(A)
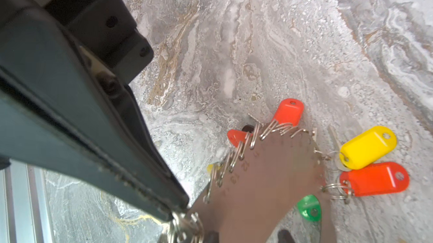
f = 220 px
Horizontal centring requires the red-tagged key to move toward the left.
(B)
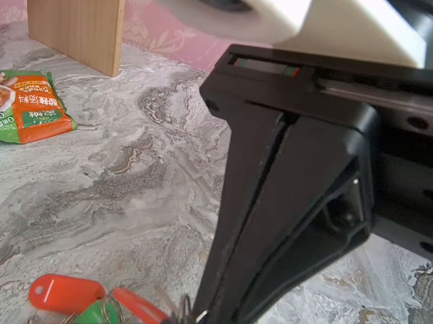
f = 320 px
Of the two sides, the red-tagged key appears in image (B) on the left.
